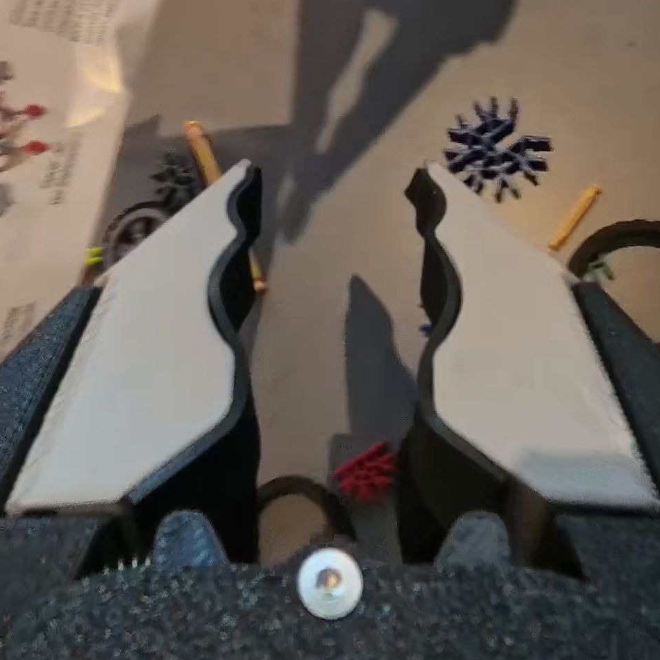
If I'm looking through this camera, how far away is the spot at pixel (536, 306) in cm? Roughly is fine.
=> Maybe 9 centimeters.
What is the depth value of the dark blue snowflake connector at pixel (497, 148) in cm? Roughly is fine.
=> Approximately 20 centimeters.
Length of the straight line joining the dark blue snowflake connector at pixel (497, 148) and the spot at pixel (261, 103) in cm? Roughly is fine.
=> I get 11 centimeters.
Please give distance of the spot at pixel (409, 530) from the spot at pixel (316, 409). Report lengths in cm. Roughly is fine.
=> approx 5 centimeters
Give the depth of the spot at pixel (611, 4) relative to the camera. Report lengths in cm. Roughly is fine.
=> It's roughly 18 centimeters from the lens.
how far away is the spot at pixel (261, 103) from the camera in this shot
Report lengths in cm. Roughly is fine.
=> Maybe 23 centimeters.
